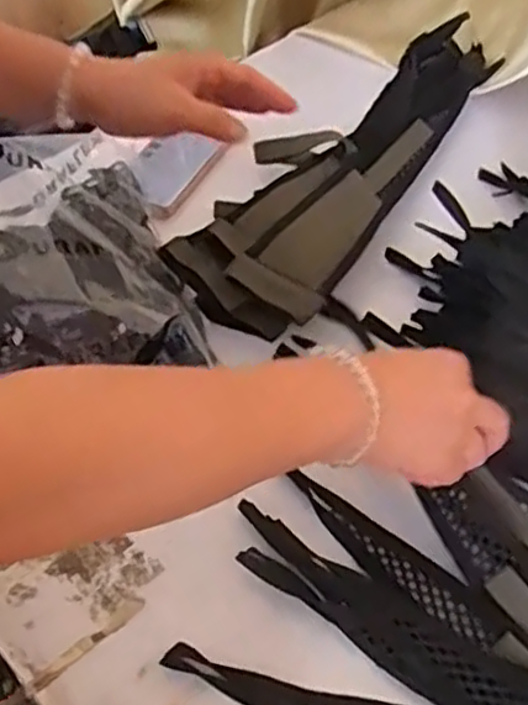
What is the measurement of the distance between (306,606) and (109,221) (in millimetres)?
360

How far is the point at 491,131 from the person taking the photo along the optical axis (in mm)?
832

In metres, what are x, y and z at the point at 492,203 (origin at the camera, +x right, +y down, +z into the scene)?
(0.222, -0.144, 0.771)

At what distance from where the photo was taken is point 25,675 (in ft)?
1.544

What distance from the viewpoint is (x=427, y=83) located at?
850 mm

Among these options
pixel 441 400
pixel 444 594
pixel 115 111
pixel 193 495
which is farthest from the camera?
pixel 115 111

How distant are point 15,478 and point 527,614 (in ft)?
1.122

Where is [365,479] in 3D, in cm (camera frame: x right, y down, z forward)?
(7.0, 8.8, 53.2)

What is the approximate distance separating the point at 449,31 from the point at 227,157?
309 mm

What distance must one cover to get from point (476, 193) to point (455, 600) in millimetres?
429

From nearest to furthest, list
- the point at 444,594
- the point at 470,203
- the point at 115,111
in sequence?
1. the point at 444,594
2. the point at 115,111
3. the point at 470,203

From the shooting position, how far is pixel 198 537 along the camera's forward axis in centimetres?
52.6

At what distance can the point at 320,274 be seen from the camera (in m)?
0.647

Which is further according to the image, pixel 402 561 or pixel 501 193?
pixel 501 193

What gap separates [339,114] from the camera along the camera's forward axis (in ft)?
2.771

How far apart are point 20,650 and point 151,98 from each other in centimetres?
40.0

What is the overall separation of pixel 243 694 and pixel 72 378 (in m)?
0.260

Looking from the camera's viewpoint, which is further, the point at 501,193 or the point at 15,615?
the point at 501,193

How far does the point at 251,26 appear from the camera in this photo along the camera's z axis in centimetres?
107.3

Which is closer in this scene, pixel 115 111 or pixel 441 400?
pixel 441 400

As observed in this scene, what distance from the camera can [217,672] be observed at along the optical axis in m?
0.464

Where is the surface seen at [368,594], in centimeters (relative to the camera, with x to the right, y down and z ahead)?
(6.5, 15.1, 47.5)

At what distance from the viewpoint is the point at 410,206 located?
733 millimetres
